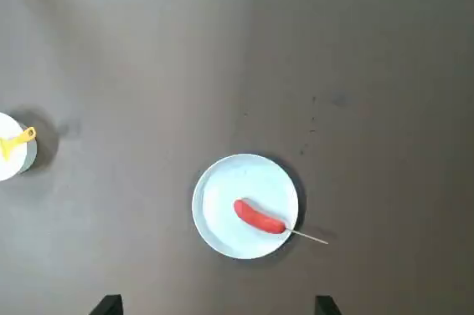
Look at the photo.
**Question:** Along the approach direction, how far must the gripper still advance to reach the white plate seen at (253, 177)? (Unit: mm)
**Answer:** 421 millimeters

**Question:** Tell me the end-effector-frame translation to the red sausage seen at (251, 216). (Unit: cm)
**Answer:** right by 2.9 centimeters, down by 4.5 centimeters and forward by 39.6 centimeters

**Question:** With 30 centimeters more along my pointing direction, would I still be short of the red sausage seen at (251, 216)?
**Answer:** yes

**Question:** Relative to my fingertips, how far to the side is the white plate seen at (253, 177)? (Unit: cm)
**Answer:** right by 3.2 centimeters

